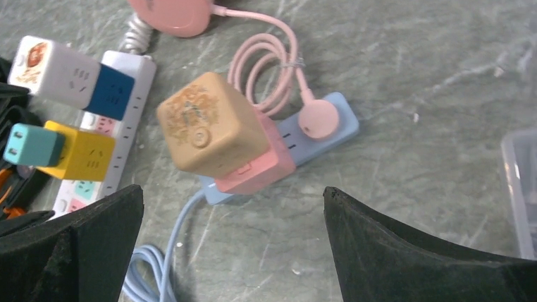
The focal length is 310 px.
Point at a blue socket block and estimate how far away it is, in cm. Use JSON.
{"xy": [35, 143], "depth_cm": 32.0}
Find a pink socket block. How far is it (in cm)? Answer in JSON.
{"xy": [272, 166], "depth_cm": 24.4}
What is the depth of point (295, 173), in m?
0.323
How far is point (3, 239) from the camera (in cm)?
8.1
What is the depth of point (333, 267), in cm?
29.4
